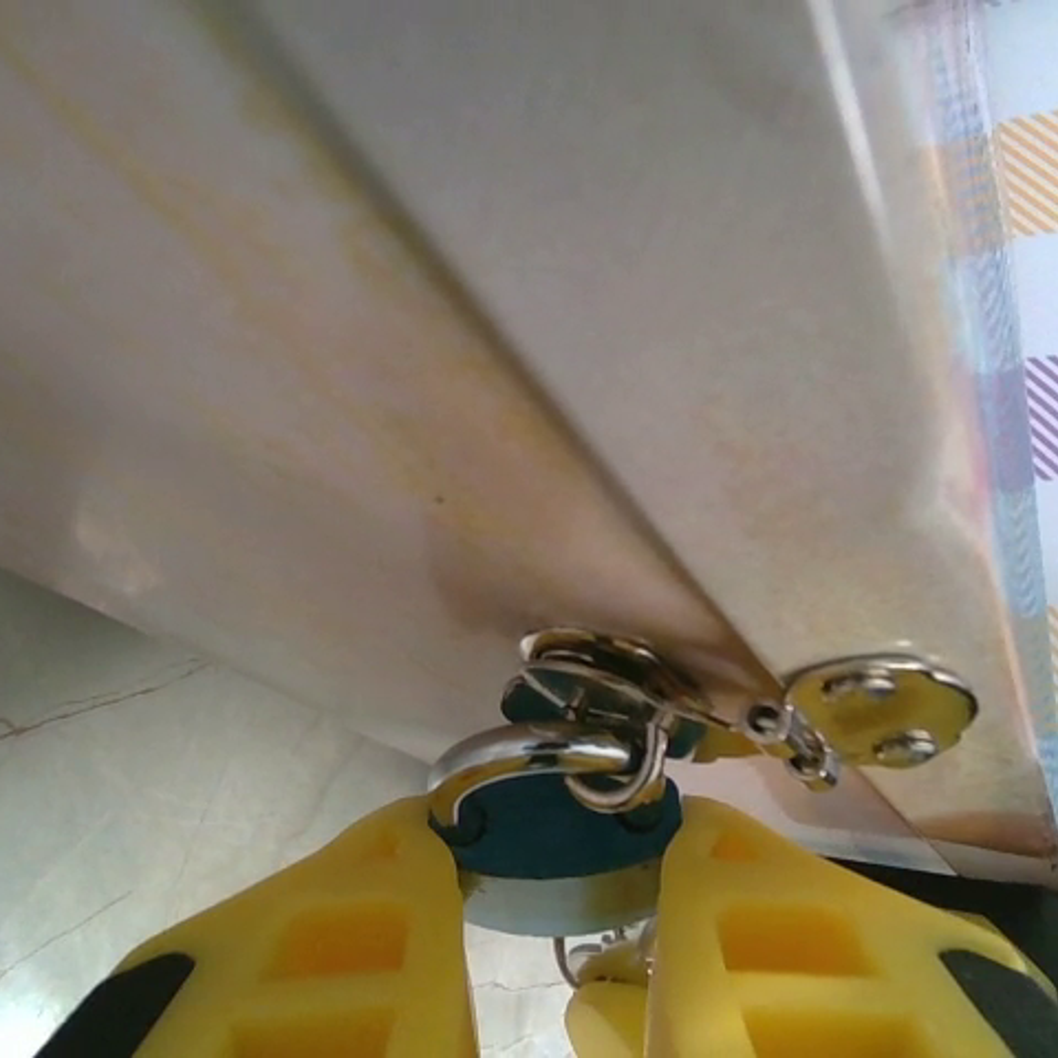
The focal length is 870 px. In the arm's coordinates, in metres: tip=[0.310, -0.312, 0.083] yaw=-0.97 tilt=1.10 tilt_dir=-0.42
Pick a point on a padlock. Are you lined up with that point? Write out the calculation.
Padlock: pixel (552, 847)
Where the gripper would land if lowered vertically: (198, 785)
Gap right in the image ≈ -0.010 m (measured in the arm's xy plane; from this camera angle, the point appears right of the landing spot)
Gap up in the image ≈ 0.005 m (measured in the arm's xy plane; from this camera angle, the point appears below the landing spot)
Image right, in the arm's axes = (cos(yaw), sin(yaw)) = (cos(-0.97), sin(-0.97)) = (0.565, -0.825)
Image up, in the arm's axes = (-sin(yaw), cos(yaw)) = (0.825, 0.565)
Move = gap right · image right + gap up · image up = -0.010 · (0.565, -0.825) + 0.005 · (0.825, 0.565) = (-0.002, 0.011) m
Target = tip + move = (0.310, -0.312) + (-0.002, 0.011) = (0.308, -0.301) m
Distance to move = √((-0.002)² + 0.011²) = 0.011 m
Lined up (within 0.02 m)? 0.011 < 0.02, so yes
